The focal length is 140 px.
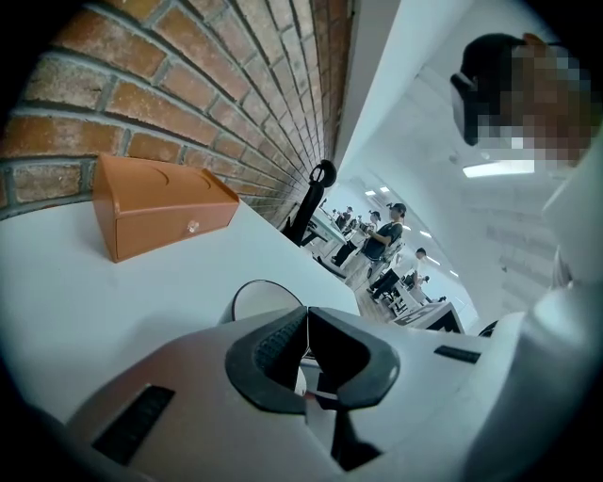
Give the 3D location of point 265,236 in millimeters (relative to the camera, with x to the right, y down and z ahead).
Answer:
(-116, -7, 410)

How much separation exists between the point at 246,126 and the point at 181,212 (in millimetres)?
298

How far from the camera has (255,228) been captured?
0.412 metres

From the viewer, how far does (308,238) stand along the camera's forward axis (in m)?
1.393

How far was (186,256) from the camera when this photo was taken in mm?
179

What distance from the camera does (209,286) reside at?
0.175 m

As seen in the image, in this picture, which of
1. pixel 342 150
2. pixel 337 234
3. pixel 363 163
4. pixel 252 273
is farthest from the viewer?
pixel 363 163

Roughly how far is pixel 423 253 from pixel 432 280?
3.536 ft

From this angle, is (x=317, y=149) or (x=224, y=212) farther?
(x=317, y=149)

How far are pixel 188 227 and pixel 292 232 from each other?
0.725 metres

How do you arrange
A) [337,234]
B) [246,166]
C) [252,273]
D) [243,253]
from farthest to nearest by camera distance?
[337,234] → [246,166] → [243,253] → [252,273]

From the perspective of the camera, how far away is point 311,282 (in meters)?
0.380

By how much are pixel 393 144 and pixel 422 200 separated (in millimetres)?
1273

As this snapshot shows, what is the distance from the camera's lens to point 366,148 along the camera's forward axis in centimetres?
234.2

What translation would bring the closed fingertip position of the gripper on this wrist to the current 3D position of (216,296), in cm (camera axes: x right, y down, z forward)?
(-13.1, 2.6, 6.1)

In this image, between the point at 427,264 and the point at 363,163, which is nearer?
the point at 363,163

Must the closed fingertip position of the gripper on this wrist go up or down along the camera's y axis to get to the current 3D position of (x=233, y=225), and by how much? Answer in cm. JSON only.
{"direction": "up", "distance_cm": 8.8}

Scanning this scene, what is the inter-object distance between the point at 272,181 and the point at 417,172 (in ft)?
9.594

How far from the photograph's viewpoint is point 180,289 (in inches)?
5.50

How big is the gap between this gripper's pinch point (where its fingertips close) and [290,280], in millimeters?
223

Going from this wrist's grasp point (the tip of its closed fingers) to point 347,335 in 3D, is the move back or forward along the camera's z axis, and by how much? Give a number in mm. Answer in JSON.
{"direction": "back", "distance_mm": 42}

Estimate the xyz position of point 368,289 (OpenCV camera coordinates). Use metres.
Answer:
(1.689, 1.327, 3.418)

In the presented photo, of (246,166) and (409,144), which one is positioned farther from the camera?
(409,144)

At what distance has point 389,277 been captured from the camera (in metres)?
2.965

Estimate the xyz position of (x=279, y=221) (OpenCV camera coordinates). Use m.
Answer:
(-0.284, -0.198, 1.588)

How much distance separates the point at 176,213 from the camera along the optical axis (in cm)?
15.0

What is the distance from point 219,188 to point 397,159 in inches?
121.76
